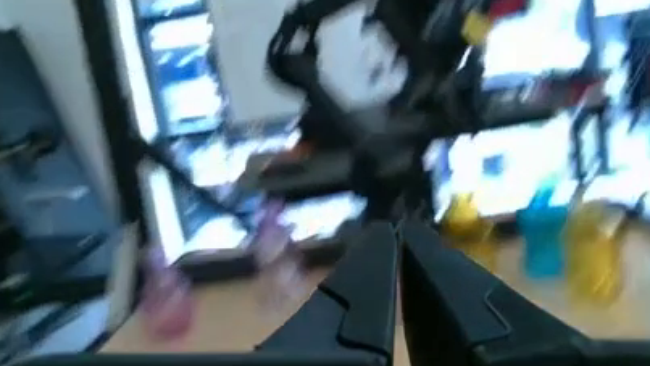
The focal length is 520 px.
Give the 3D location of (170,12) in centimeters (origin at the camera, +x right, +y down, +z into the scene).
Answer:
(-103.2, -114.5, 349.0)

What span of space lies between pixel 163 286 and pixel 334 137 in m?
0.33

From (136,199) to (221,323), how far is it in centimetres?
23.9

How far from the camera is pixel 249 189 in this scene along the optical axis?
3.780 ft

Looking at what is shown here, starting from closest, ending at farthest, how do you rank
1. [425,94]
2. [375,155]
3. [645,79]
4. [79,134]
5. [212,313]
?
[425,94]
[212,313]
[375,155]
[645,79]
[79,134]

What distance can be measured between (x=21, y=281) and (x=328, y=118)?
21.71 inches

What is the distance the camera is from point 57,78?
3.10 metres

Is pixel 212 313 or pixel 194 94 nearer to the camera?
pixel 212 313

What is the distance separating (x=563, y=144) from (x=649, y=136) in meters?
0.71

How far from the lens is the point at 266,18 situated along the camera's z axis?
341.1 cm

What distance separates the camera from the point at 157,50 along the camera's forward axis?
11.791 feet

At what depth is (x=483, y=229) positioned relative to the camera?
669mm

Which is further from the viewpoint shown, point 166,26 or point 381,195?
point 166,26

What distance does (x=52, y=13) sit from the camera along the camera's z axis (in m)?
2.97

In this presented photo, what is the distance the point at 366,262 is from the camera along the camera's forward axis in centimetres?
8.3

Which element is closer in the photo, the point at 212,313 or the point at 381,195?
the point at 212,313

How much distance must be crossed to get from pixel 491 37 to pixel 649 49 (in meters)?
2.40

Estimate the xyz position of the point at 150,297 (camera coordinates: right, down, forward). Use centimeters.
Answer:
(-20.5, 13.4, 63.8)

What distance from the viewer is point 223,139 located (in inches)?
144.95

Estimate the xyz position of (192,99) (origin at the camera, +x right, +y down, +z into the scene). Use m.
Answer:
(-0.911, -0.585, 3.653)

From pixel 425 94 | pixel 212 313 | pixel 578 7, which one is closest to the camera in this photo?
pixel 425 94

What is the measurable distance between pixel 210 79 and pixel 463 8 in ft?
10.46

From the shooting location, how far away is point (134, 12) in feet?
11.32
